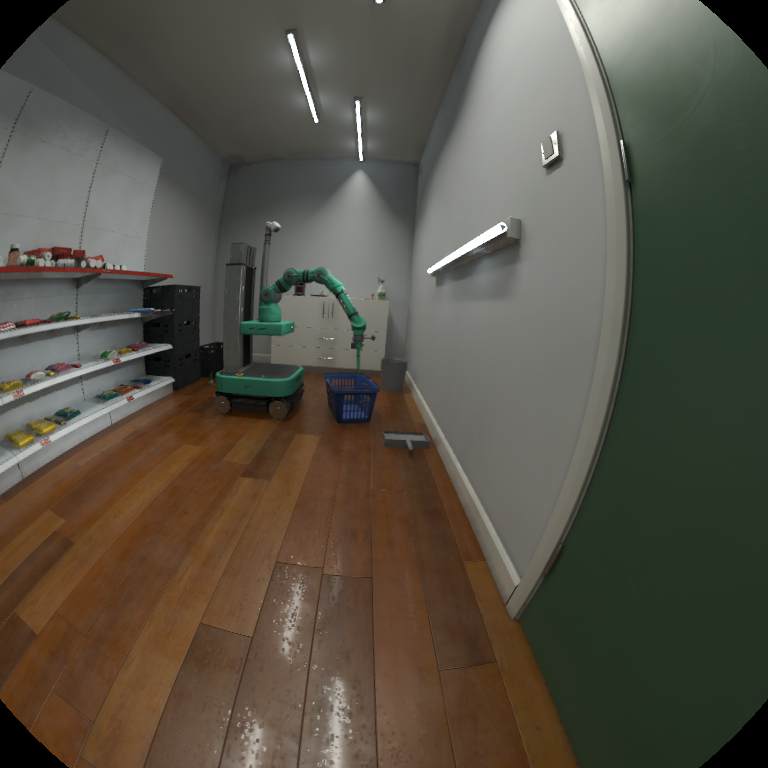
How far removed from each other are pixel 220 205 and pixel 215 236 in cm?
42.3

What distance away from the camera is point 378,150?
266.8cm

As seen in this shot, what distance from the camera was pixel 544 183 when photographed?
1.922ft

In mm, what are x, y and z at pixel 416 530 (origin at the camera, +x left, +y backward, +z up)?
(-111, -938, -502)

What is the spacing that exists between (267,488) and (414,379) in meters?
1.760

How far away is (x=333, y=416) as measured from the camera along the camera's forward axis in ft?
6.353

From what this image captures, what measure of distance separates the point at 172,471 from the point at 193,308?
1.735 metres

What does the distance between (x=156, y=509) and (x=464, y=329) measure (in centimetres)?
146.6

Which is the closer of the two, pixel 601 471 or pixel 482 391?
pixel 601 471

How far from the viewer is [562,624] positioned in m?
0.395

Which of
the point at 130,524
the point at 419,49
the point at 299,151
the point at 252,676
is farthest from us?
the point at 299,151

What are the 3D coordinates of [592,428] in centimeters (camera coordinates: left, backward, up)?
(-37.6, -44.6, -8.0)

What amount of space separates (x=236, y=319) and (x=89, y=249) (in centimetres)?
122.6

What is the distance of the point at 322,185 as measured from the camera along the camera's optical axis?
296.0 cm

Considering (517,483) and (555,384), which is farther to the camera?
(517,483)

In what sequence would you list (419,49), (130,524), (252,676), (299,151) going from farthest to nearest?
(299,151) → (419,49) → (130,524) → (252,676)

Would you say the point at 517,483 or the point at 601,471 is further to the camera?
the point at 517,483

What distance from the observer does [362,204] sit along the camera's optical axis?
3.048 m

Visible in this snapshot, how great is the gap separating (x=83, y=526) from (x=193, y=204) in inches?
123.78

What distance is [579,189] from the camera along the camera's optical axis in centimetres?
45.4

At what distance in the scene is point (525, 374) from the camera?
0.742 metres

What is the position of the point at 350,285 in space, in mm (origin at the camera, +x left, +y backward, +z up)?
(383, -3288, 1127)

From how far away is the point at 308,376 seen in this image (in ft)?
9.646
